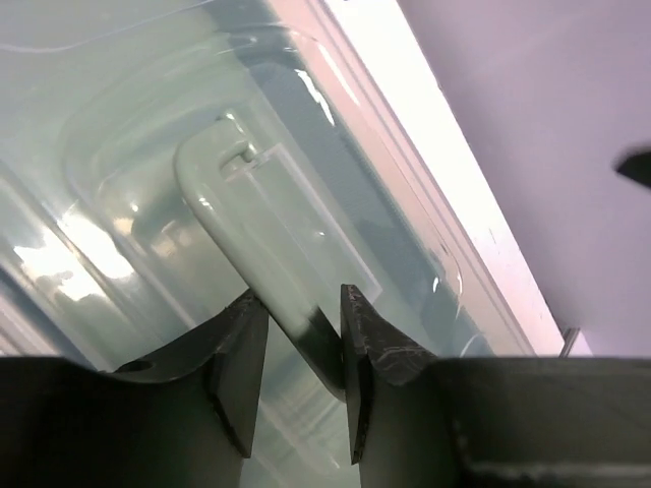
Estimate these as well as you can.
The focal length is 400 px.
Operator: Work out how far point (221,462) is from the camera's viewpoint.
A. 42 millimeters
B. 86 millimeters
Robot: B
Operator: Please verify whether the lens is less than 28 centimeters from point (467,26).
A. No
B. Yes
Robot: A
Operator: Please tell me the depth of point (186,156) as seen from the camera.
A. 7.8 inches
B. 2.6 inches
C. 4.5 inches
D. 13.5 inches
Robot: C
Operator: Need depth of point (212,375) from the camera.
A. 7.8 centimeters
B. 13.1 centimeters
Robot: A
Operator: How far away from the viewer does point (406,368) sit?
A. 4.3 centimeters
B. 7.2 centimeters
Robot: B
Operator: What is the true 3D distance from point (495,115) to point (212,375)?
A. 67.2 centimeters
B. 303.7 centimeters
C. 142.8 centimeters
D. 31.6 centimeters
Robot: A
